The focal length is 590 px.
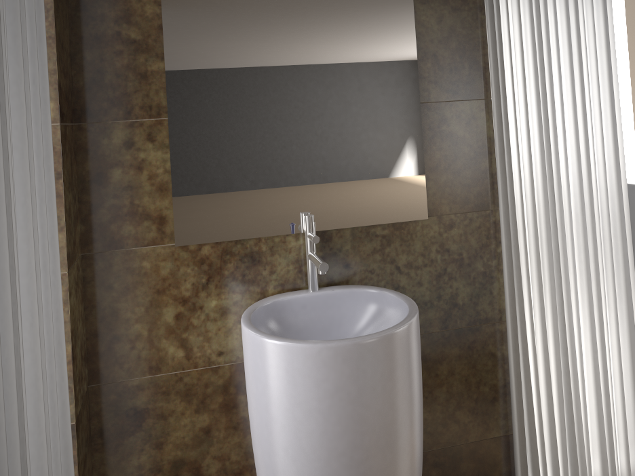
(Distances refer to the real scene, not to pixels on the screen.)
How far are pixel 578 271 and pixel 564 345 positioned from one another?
0.24 meters

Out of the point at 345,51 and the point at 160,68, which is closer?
the point at 160,68

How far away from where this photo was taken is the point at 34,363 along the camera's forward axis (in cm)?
95

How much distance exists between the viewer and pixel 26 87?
914 millimetres

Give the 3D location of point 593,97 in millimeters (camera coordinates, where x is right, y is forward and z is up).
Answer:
(923, 1907, 460)

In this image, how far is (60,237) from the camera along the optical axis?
1439 millimetres

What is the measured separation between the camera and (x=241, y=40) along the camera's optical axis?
1628mm

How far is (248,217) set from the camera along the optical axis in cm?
173

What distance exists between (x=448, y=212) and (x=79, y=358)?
1.12 m

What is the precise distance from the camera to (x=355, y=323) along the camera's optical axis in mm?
1775

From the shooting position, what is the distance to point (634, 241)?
441cm

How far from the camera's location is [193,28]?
159cm

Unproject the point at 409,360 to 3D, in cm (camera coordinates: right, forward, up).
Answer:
(22, 149, -28)

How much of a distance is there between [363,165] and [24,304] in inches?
42.5

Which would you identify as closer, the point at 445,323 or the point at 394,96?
the point at 394,96

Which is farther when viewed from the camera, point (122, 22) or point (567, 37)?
point (567, 37)

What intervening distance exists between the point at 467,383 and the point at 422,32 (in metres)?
1.11

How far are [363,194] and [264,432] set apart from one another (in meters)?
0.69

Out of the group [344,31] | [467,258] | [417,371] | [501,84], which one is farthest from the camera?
[467,258]

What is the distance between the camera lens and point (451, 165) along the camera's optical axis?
6.10 feet

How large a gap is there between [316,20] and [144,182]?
27.0 inches

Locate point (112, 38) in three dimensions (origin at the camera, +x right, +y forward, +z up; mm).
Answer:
(-575, 1556, 545)

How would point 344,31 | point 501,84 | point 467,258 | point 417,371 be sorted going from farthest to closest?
point 467,258 → point 501,84 → point 344,31 → point 417,371
